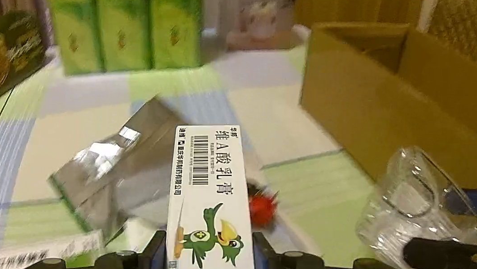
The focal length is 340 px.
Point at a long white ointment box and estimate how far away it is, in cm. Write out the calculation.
Pixel: (208, 204)
Edges: (166, 228), (251, 228)
Size in the image = 251 - 166 = 85 px
True size ≈ 3.7 cm
Distance from the camera = focal length × true size / size in the image = 340 × 3.7 / 85 = 14.8 cm
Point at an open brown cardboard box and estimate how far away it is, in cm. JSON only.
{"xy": [418, 105], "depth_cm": 26.4}
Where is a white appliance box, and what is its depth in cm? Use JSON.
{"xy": [262, 2], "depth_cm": 56.0}
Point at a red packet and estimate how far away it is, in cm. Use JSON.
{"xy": [262, 207], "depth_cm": 29.9}
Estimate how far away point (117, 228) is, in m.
0.298
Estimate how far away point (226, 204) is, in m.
0.152
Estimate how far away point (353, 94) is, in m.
0.351
